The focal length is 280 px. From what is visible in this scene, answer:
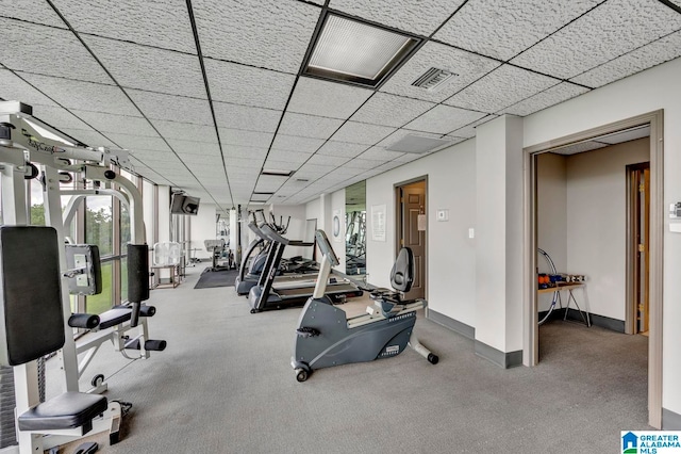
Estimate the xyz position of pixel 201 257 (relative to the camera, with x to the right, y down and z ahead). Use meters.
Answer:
(-6.23, 1.36, 12.58)

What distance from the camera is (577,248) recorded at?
4.13 meters

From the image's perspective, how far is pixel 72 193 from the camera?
2.18 meters

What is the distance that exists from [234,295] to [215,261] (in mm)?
4153

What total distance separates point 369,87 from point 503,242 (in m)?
1.92

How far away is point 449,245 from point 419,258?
1.35 meters

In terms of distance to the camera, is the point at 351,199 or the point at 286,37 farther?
the point at 351,199

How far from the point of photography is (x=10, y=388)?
171cm

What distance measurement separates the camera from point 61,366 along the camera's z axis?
6.10ft

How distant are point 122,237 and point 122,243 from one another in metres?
0.12

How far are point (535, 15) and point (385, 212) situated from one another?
413 cm

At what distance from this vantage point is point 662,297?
187 centimetres

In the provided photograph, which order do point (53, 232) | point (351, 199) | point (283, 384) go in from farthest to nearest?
1. point (351, 199)
2. point (283, 384)
3. point (53, 232)

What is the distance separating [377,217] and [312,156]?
2.14 meters

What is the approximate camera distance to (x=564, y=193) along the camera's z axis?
4238 millimetres

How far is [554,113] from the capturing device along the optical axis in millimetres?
2537

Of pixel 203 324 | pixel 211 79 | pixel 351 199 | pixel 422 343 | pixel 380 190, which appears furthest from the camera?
pixel 351 199

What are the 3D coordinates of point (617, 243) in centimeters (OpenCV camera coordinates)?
(366, 22, 371)

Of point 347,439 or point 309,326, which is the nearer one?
point 347,439

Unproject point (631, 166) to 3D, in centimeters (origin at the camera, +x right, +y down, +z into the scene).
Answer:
(372, -77, 358)

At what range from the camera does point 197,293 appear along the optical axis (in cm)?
607

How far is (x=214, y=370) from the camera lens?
2.72m

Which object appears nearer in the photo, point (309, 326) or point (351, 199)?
point (309, 326)
